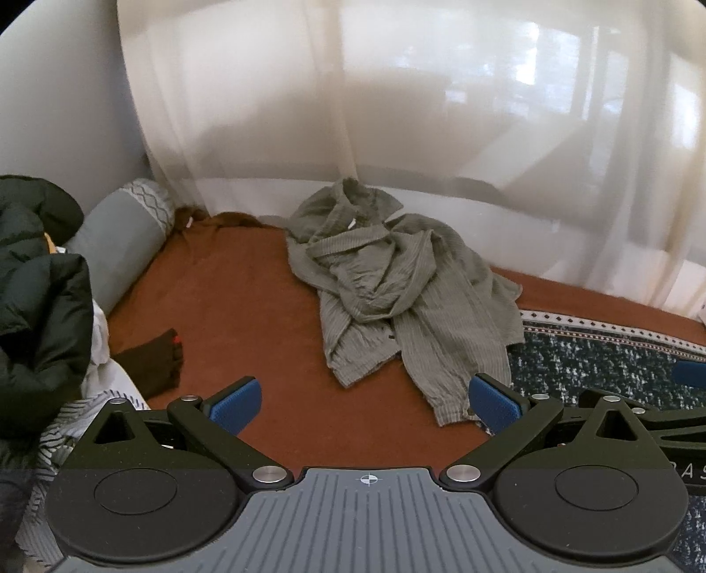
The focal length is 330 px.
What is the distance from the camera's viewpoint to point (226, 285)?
48.1 cm

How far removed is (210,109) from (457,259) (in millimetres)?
528

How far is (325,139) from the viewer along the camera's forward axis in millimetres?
479

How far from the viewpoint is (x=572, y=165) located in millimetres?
377

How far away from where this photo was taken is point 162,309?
45.2 centimetres

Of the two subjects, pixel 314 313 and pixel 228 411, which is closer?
pixel 228 411

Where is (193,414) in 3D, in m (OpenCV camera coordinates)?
(-0.051, 0.034, 0.081)

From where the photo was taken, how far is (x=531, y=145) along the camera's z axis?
1.238 feet

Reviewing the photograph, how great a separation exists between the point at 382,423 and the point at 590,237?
0.438 m

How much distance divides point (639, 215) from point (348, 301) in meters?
0.491

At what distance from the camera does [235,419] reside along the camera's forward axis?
0.346 ft

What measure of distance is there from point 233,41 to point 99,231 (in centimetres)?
41.7

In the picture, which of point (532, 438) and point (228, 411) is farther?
point (228, 411)

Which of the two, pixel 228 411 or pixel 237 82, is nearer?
pixel 228 411

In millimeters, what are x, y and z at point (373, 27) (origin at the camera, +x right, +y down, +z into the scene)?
(7, -369, 329)

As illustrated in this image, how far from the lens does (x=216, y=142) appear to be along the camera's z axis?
1.759 feet

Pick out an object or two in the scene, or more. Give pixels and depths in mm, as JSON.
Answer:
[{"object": "grey striped shirt", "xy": [388, 282], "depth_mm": 428}, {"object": "grey bolster", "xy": [118, 238], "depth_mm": 470}, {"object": "rust-brown bed cover", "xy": [230, 300], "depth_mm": 459}, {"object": "dark patterned blanket", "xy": [595, 366], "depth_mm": 359}]

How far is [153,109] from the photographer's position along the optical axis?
51.4 centimetres
